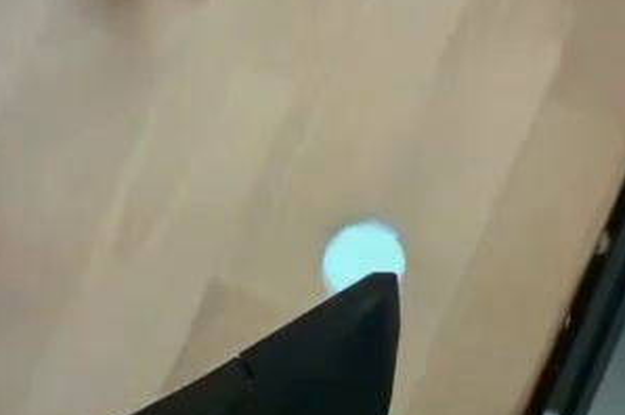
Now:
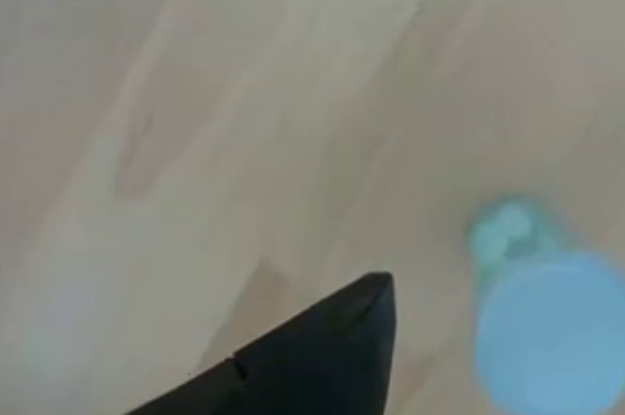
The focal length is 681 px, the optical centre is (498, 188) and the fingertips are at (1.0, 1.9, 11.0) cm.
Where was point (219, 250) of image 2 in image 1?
[184, 281]
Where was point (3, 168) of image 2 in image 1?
[49, 252]
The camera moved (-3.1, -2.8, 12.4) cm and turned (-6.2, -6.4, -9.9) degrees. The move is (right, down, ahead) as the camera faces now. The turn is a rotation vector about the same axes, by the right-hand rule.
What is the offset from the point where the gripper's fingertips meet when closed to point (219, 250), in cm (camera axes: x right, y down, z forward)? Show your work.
Same point in image 1: (184, 281)
Lens distortion: small
Corrected for the turn = (184, 281) rotated by (6.2, 6.4, 9.9) degrees = (269, 158)
Parallax in y = 158 − 250 = -92 px
Pixels from centre = 158 − 188 = -30 px
Depth = (focal length × move down − pixels from centre × move ahead) ÷ parallax = (681 × (-2.8) − (-30) × 12.4) ÷ (-92) = (-1906.8 − (-372)) ÷ (-92) = -1534.8 ÷ (-92) = 16.7 cm
Right of the camera = (x − centre x) × depth ÷ focal length = (219 − 498) × 16.7 ÷ 681 = -6.8 cm
Down from the camera = (y − centre y) × depth ÷ focal length = (250 − 188) × 16.7 ÷ 681 = 1.5 cm
From the fingertips = (right, down, depth) − fingertips = (-6.8, 1.5, 16.7) − (1.0, 1.9, 11.0) = (-7.8, -0.4, 5.7) cm
Between the fingers? no
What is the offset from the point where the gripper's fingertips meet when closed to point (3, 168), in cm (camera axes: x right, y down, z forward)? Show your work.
Same point in image 1: (49, 252)
Lens distortion: small
Corrected for the turn = (49, 252) rotated by (6.2, 6.4, 9.9) degrees = (152, 110)
Parallax in x = 152 − 3 = 149 px
Pixels from centre = 152 − 498 = -346 px
Depth = (focal length × move right − pixels from centre × move ahead) ÷ parallax = (681 × (-3.1) − (-346) × 12.4) ÷ 149 = (-2111.1 − (-4290.4)) ÷ 149 = 2179.3 ÷ 149 = 14.6 cm
Right of the camera ≈ -10.8 cm
Down from the camera ≈ -0.4 cm
From the fingertips = (right, down, depth) − fingertips = (-10.8, -0.4, 14.6) − (1.0, 1.9, 11.0) = (-11.8, -2.3, 3.6) cm
Between the fingers? no
